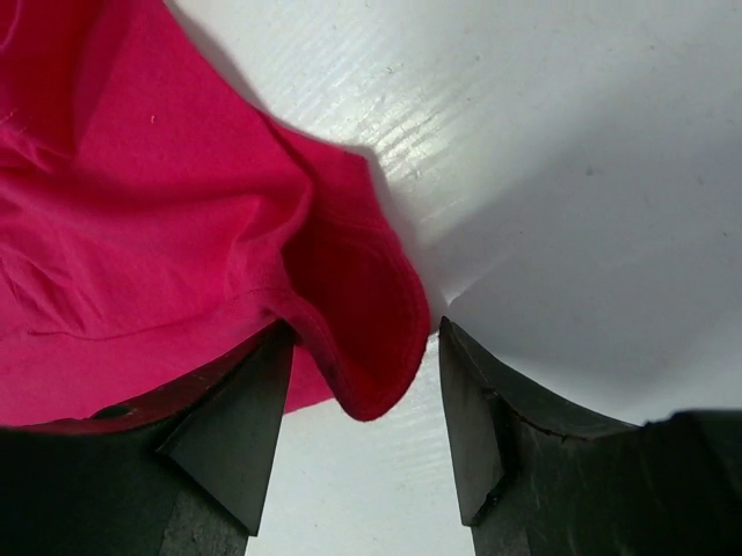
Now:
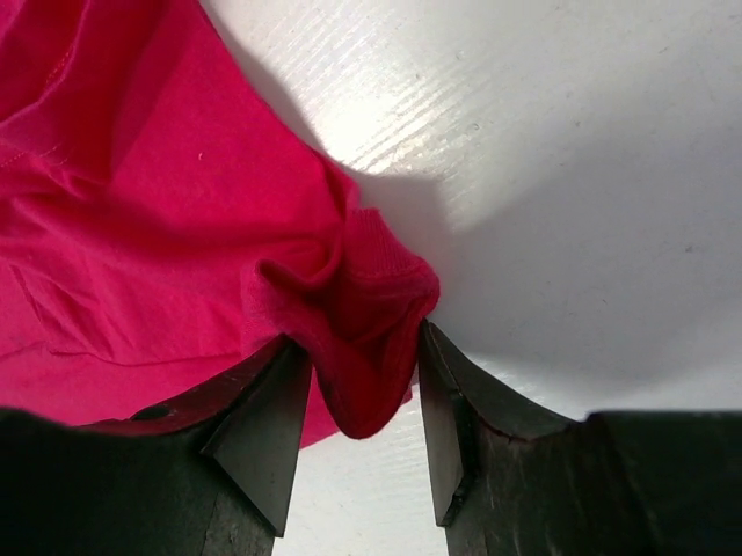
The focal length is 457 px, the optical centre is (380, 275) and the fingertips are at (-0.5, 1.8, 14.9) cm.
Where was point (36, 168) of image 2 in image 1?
[5, 142]
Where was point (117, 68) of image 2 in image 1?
[71, 40]
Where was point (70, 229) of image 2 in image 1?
[42, 205]
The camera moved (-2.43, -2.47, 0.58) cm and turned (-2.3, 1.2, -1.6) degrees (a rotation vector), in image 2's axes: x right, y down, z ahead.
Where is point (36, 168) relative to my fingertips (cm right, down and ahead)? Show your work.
Match in image 1: (5, 142)
Lens distortion: small
Corrected for the turn = (5, 142) rotated by (2.3, -1.2, 1.6) degrees = (-12, 108)
Parallax in y = 108 - 168 = -60 px
Pixels from centre = 108 - 275 = -167 px
Depth = (focal length × move down - pixels from centre × move ahead) / parallax = (457 × (-2.47) - (-167) × 0.58) / (-60) = (-1128.79 - (-96.86)) / (-60) = -1031.93 / (-60) = 17.2 cm
Right of the camera ≈ -13.1 cm
Down from the camera ≈ -4.1 cm
Offset = (right, down, depth) - fingertips = (-13.1, -4.1, 17.2) - (-0.5, 1.8, 14.9) = (-12.6, -5.9, 2.3) cm
Would the fingertips close on that exact spot? no
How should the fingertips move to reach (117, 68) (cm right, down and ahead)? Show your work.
Match in image 1: (71, 40)
Lens distortion: small
Corrected for the turn = (71, 40) rotated by (2.3, -1.2, 1.6) degrees = (57, 4)
Parallax in y = 4 - 68 = -64 px
Pixels from centre = 4 - 275 = -271 px
Depth = (focal length × move down - pixels from centre × move ahead) / parallax = (457 × (-2.47) - (-271) × 0.58) / (-64) = (-1128.79 - (-157.18)) / (-64) = -971.61 / (-64) = 15.2 cm
Right of the camera ≈ -8.9 cm
Down from the camera ≈ -7.0 cm
Offset = (right, down, depth) - fingertips = (-8.9, -7.0, 15.2) - (-0.5, 1.8, 14.9) = (-8.4, -8.8, 0.3) cm
Would the fingertips close on that exact spot? no
